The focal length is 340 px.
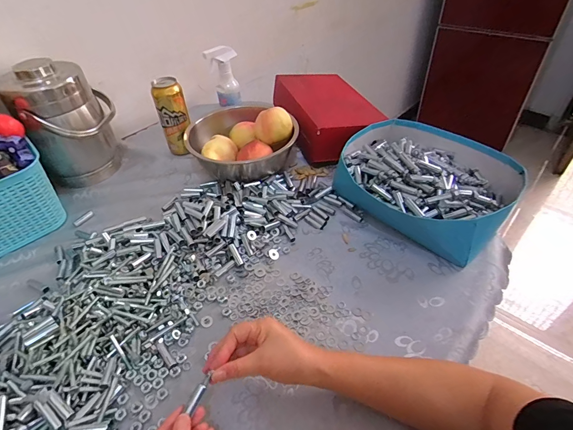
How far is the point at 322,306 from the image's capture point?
1.649 feet

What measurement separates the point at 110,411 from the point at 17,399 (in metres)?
0.106

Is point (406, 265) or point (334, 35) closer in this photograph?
point (406, 265)

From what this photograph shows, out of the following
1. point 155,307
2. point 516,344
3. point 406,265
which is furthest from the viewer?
point 516,344

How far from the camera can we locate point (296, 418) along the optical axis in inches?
15.76

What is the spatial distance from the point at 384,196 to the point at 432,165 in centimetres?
9.9

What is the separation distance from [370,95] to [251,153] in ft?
5.783

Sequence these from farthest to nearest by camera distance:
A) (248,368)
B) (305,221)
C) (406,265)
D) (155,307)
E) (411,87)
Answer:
(411,87)
(305,221)
(406,265)
(155,307)
(248,368)

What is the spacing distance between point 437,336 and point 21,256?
0.701 m

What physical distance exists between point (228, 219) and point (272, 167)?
0.176 metres

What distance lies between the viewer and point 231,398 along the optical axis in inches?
16.42

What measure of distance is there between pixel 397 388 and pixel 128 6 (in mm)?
953

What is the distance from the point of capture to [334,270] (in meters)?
0.554

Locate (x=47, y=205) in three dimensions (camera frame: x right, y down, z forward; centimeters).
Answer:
(-43.4, -1.8, 61.3)

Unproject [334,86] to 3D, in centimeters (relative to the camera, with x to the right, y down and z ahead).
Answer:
(12.1, -32.8, 85.9)

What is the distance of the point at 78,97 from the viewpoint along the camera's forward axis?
0.673 m

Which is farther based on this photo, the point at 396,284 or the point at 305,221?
the point at 305,221

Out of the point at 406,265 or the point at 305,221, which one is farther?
the point at 305,221

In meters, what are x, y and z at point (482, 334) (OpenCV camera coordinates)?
(0.278, 0.169, 0.478)

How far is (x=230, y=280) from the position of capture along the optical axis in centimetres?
54.3

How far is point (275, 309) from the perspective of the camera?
1.644ft

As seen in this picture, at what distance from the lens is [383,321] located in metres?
0.484

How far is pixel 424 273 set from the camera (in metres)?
0.541
